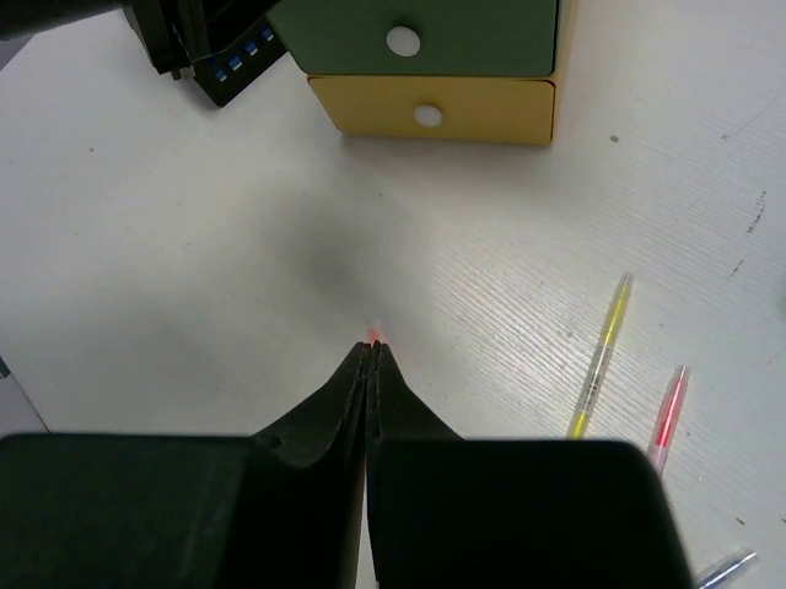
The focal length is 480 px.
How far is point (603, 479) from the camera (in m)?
0.032
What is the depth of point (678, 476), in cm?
28.5
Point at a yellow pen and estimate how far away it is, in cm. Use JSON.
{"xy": [602, 358], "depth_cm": 31.5}
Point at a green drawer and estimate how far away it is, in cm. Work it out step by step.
Location: (334, 37)
Edge pixels: (281, 38), (555, 38)
Span in the image = 555 - 281 = 274 px
True span: about 18.4 cm
Depth = focal length * true span / span in the image = 480 * 18.4 / 274 = 32.2 cm
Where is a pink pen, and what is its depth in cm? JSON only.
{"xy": [676, 395], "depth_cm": 29.8}
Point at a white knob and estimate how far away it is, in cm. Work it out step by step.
Location: (402, 39)
Edge pixels: (387, 42), (419, 42)
Span in the image = 419 - 387 = 32 px
True span: about 2.1 cm
Depth = focal length * true span / span in the image = 480 * 2.1 / 32 = 31.5 cm
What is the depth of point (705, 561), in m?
0.269
